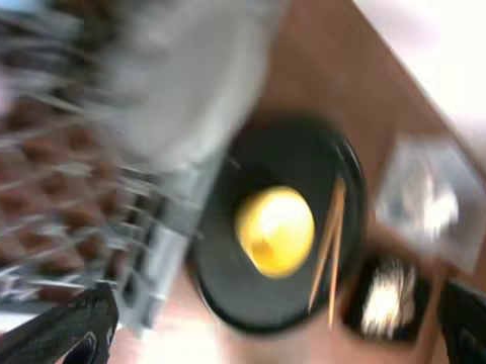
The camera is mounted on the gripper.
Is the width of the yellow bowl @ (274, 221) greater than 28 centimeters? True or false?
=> false
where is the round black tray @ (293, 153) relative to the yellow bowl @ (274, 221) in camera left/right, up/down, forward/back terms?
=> 2.9 centimeters right / 10.6 centimeters up / 3.2 centimeters forward
